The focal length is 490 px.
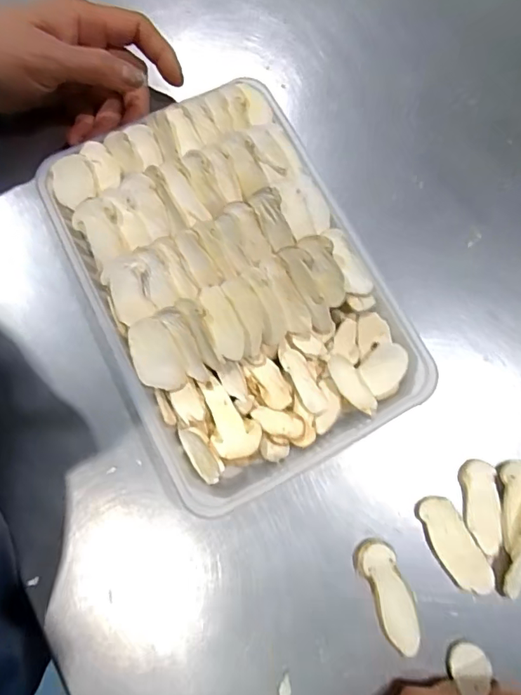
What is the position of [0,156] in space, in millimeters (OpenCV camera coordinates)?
(-177, -130, 312)

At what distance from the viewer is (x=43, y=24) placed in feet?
0.858

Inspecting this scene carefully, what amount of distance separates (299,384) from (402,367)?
6.0 cm

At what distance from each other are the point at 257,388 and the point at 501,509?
155 mm

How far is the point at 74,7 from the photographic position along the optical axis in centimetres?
26.8

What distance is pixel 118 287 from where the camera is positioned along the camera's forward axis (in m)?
0.282

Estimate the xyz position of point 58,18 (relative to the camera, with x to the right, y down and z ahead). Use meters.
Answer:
(-0.120, -0.195, 0.265)

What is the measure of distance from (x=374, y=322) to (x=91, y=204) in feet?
0.604

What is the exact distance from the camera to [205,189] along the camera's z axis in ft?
0.947

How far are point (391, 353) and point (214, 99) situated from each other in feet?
0.633

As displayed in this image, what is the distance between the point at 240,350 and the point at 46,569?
164 millimetres

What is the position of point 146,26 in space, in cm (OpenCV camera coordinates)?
(-7.3, -20.5, 29.0)

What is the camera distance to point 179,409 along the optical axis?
283mm

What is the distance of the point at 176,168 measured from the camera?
0.290 meters

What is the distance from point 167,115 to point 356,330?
179 mm

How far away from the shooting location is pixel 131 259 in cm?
28.0

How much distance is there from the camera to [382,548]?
11.60 inches

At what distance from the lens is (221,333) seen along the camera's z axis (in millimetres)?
281
